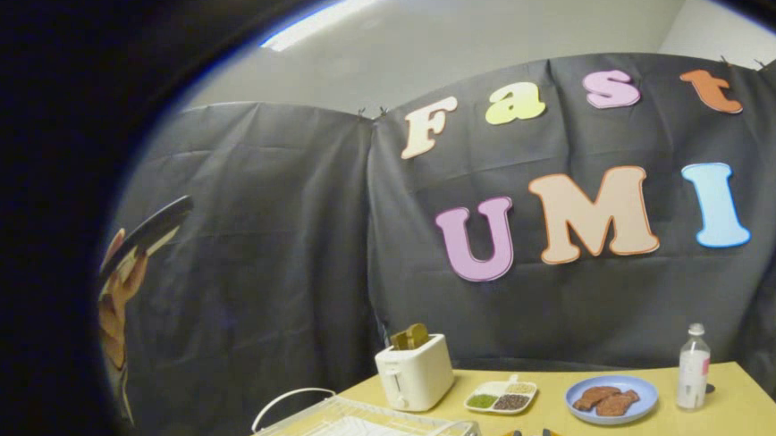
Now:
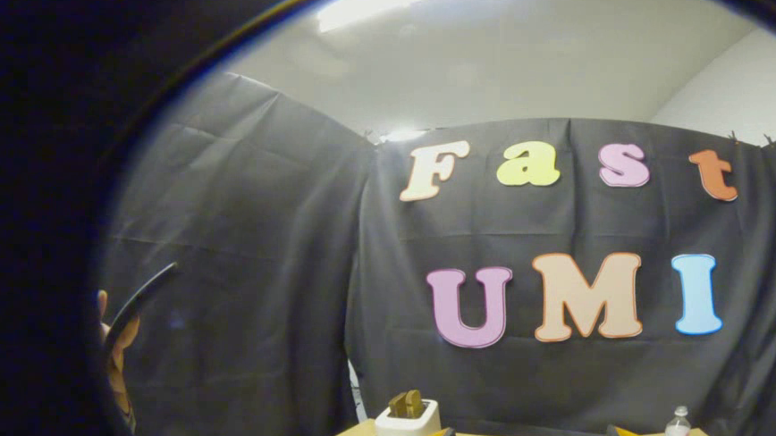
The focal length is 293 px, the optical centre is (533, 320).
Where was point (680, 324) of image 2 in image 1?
[702, 237]
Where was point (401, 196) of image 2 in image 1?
[403, 155]
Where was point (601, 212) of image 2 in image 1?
[594, 132]
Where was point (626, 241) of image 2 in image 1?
[625, 155]
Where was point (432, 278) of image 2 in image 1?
[440, 220]
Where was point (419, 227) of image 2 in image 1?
[422, 177]
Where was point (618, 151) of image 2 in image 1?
[602, 77]
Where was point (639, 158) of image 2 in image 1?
[626, 81]
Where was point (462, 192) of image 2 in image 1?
[456, 139]
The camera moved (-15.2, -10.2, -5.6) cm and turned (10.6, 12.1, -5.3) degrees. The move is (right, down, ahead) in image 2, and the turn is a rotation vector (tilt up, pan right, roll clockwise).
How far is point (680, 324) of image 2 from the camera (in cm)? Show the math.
Same point in image 1: (702, 237)
Lens distortion: too large to triangulate
Estimated depth ~ 87.4 cm
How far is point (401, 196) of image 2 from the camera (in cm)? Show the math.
Same point in image 1: (403, 155)
Lens distortion: too large to triangulate
Estimated depth ~ 105.6 cm
